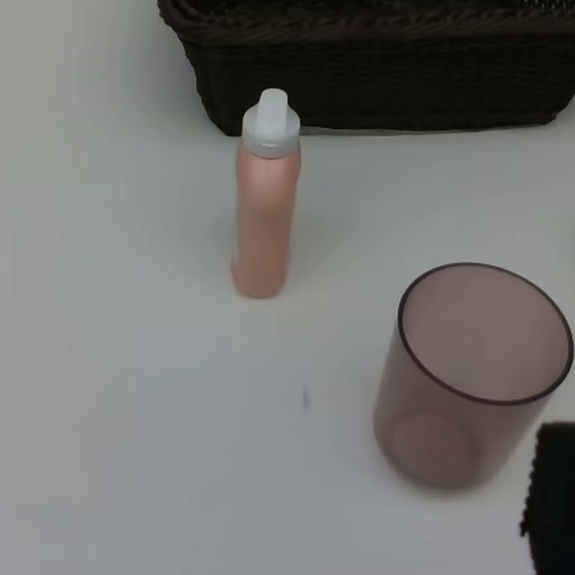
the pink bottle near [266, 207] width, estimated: 0.03 m
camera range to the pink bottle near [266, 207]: 0.41 m
